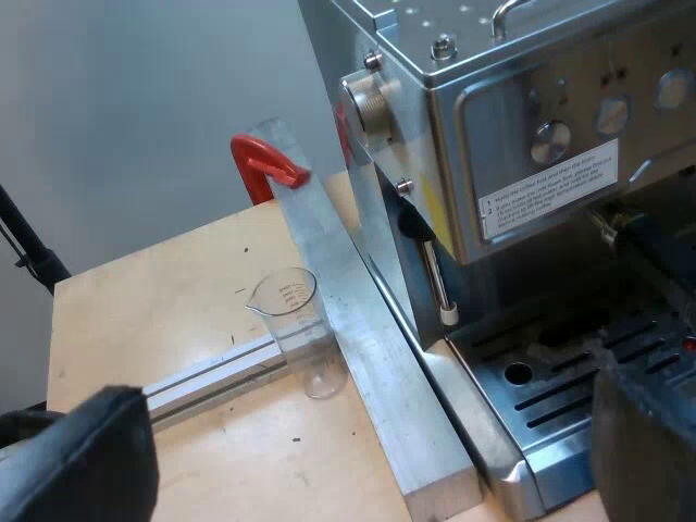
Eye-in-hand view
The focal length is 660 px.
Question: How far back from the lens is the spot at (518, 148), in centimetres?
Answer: 28.1 centimetres

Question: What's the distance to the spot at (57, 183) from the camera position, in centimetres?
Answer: 126.4 centimetres

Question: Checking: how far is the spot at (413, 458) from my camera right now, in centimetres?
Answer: 44.4 centimetres

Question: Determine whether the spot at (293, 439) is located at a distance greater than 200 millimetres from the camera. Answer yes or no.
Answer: Yes

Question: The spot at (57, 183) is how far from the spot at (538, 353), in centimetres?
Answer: 108.0 centimetres

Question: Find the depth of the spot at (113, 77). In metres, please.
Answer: 1.189 metres

